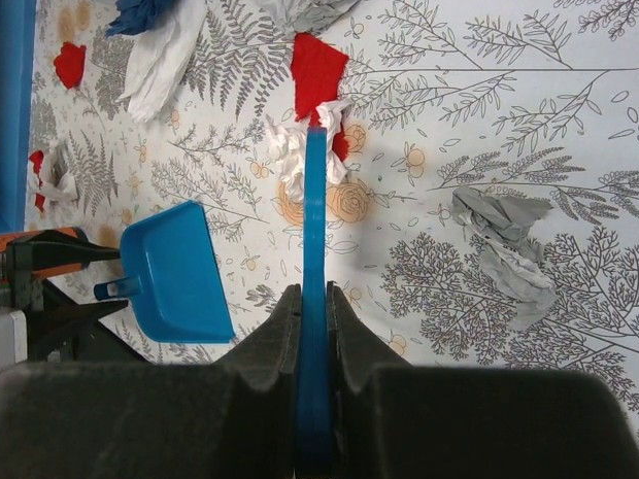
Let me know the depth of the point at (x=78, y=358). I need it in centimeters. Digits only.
57.0

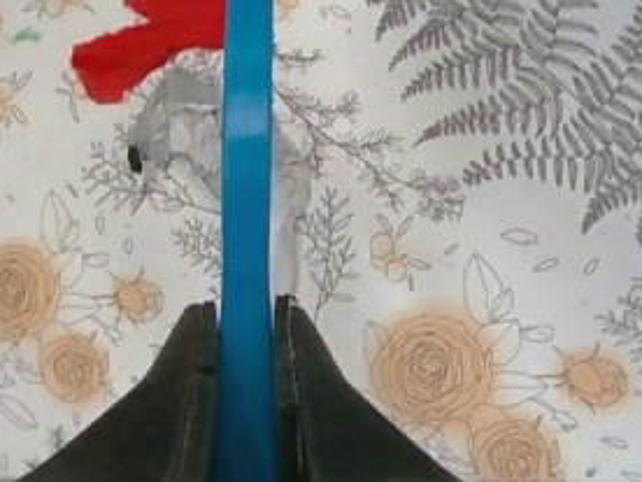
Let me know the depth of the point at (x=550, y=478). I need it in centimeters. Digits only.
32.6

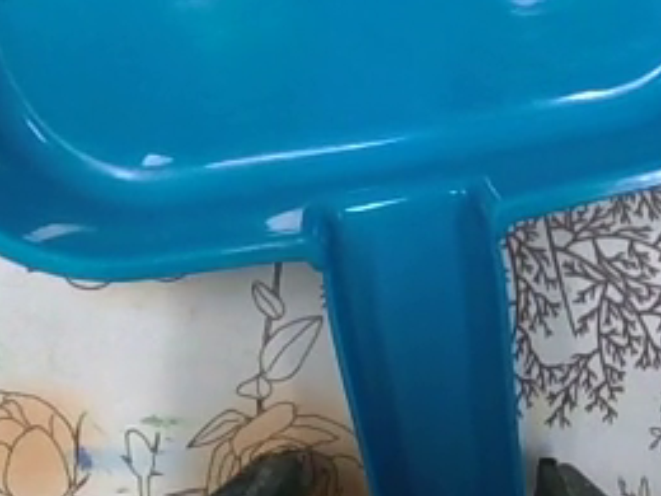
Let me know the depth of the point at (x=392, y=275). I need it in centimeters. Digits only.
12.3

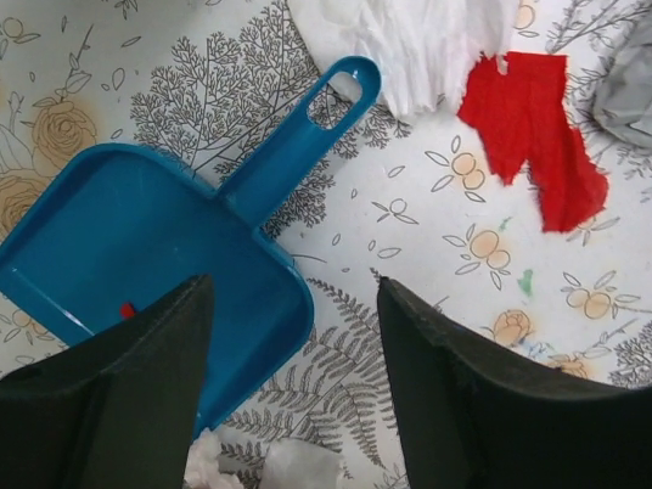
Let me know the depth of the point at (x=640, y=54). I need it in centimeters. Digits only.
17.6

